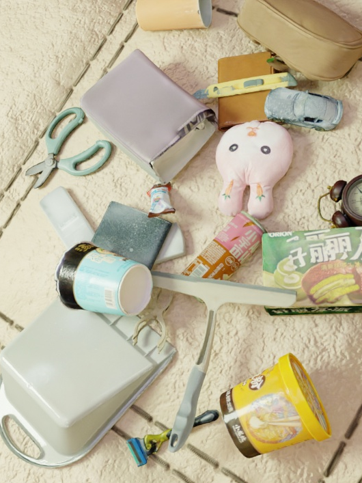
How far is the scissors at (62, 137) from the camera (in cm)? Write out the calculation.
Opposite edges: (25, 172), (83, 121)
True size across the view ~ 13.9 cm
Size in the image = sqrt((83 - 25)**2 + (172 - 121)**2) = 77 px
Focal length ~ 630 px
Depth = focal length * true size / size in the image = 630 * 13.9 / 77 = 113.7 cm
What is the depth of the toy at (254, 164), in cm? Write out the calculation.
Opposite edges: (255, 120), (255, 218)
True size across the view ~ 15.5 cm
Size in the image = 218 - 120 = 98 px
Depth = focal length * true size / size in the image = 630 * 15.5 / 98 = 99.6 cm
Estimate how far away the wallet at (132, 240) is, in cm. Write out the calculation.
Opposite edges: (101, 219), (162, 247)
True size across the view ~ 10.7 cm
Size in the image = sqrt((162 - 101)**2 + (247 - 219)**2) = 67 px
Depth = focal length * true size / size in the image = 630 * 10.7 / 67 = 100.6 cm
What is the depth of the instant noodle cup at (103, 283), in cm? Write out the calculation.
Opposite edges: (56, 278), (152, 279)
True size across the view ~ 14.5 cm
Size in the image = sqrt((152 - 56)**2 + (279 - 278)**2) = 96 px
Depth = focal length * true size / size in the image = 630 * 14.5 / 96 = 95.2 cm
